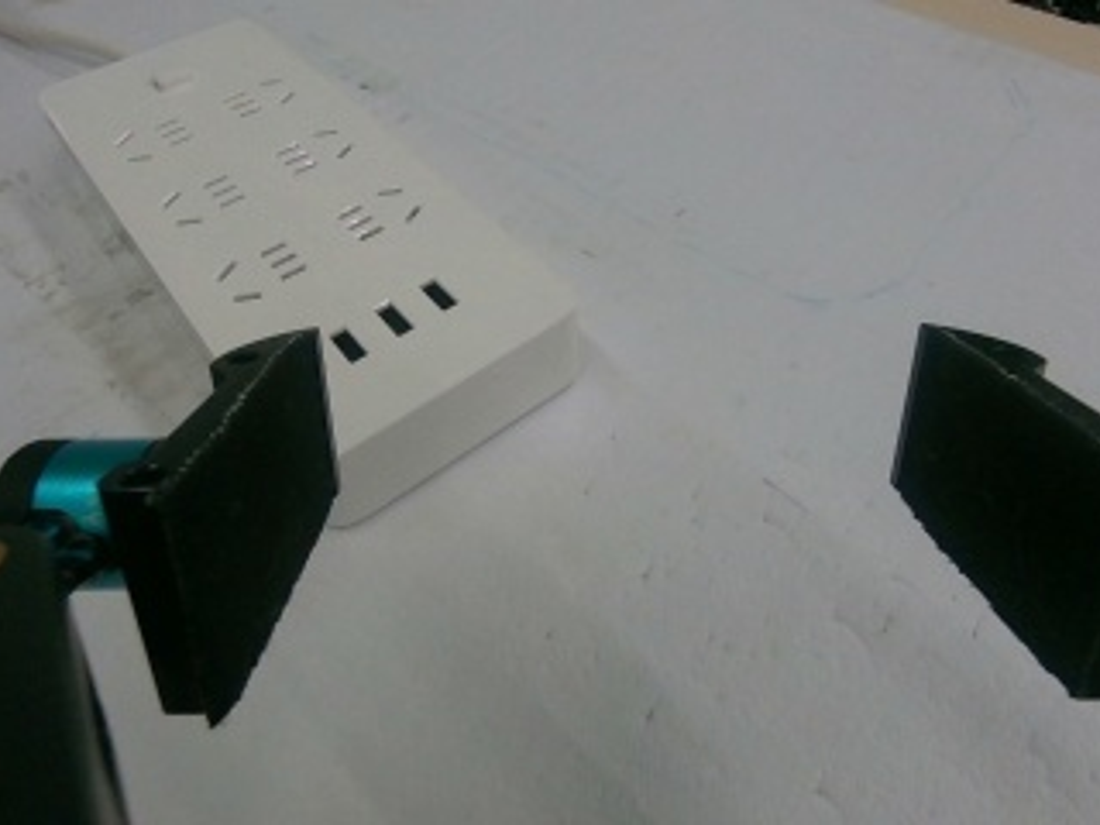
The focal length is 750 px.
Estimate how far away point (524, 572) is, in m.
0.185
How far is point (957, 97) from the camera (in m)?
0.306
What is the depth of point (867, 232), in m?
0.257
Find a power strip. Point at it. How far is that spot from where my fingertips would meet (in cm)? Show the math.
Where the fingertips would meet: pixel (615, 455), depth: about 11.2 cm
Power strip: pixel (300, 232), depth: about 21.9 cm
Forward = object depth - fingertip depth = 21.9 - 11.2 = 10.7 cm
Right of the fingertips: about -8.4 cm
Down from the fingertips: about -5.9 cm
Distance = sqrt(forward^2 + right^2 + down^2) = sqrt(10.7^2 + (-8.4)^2 + (-5.9)^2) = 14.8 cm
